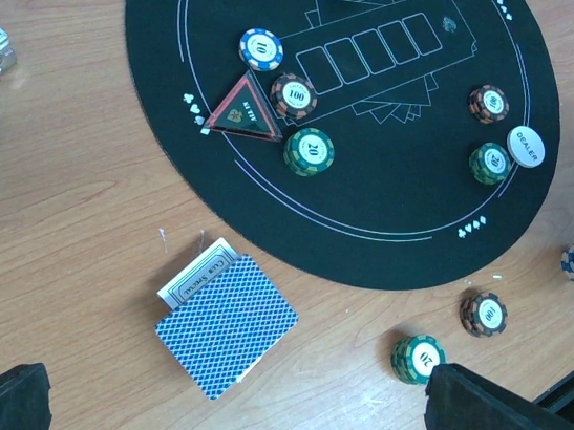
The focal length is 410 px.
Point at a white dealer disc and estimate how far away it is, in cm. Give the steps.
Pixel: (525, 143)
Edges: (516, 127), (535, 165)
Size in the image = √((535 − 516)² + (165 − 127)²) = 42 px
Actual size ≈ 4.7 cm
Depth = focal length × actual size / size in the image = 410 × 4.7 / 42 = 45.9 cm
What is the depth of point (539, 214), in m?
0.433
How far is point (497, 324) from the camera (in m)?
0.373
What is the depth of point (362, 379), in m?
0.343
